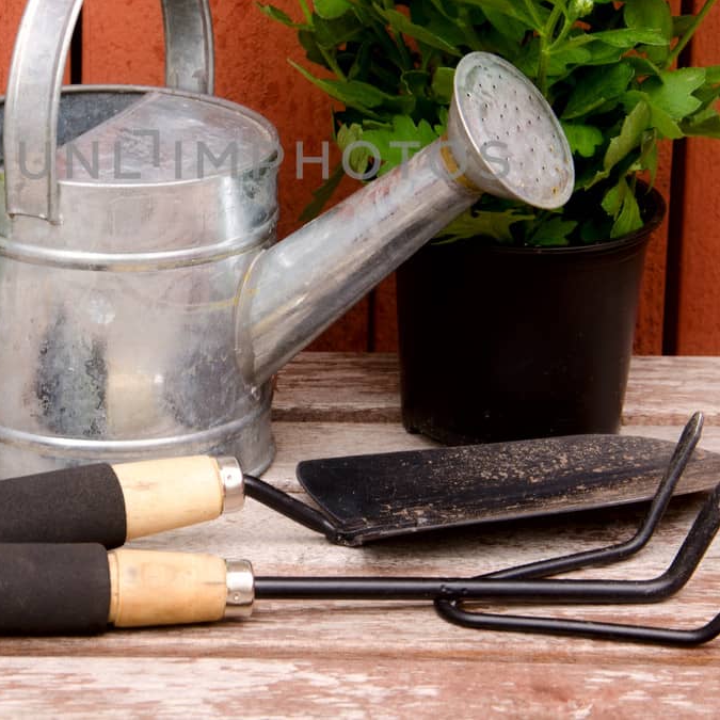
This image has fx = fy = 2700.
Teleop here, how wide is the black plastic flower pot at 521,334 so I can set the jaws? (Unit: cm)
11.3
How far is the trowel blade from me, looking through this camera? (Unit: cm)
115.6
